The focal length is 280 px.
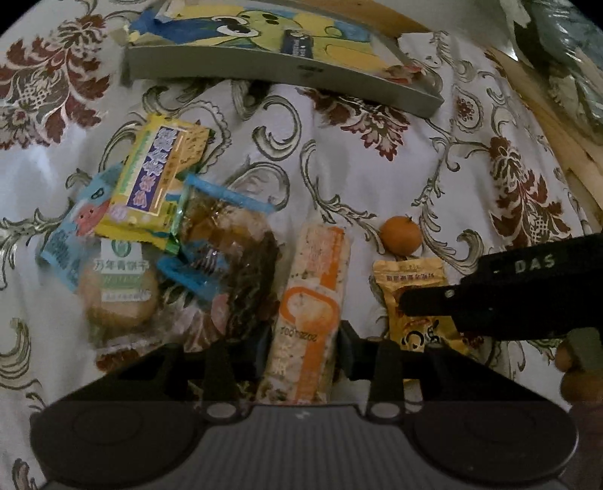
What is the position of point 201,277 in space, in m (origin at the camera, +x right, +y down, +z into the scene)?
(-0.062, 0.010, 0.161)

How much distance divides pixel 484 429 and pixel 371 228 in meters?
0.214

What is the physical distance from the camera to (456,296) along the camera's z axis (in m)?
0.126

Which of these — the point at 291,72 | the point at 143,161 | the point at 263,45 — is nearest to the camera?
the point at 143,161

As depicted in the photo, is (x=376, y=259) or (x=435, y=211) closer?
(x=376, y=259)

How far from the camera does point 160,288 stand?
0.152m

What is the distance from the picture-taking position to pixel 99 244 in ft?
0.423

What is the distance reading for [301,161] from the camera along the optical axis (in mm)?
219

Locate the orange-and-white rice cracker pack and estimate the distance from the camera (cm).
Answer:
[311,301], 13.7 cm

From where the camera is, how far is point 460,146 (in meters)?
0.312

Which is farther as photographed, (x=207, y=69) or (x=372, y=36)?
(x=372, y=36)

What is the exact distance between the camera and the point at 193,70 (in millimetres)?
192

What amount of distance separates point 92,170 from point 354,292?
0.237 meters

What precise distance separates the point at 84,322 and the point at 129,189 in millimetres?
87

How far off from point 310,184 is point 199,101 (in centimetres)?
12.4

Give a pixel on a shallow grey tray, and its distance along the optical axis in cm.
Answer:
(286, 72), 21.6 cm

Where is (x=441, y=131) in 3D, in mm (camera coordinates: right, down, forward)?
(173, -164, 293)

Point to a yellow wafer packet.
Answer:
(158, 185)

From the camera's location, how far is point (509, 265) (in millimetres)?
102

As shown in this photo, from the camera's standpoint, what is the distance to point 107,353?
119 mm

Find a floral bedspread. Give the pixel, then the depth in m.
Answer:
(377, 170), 0.254 m
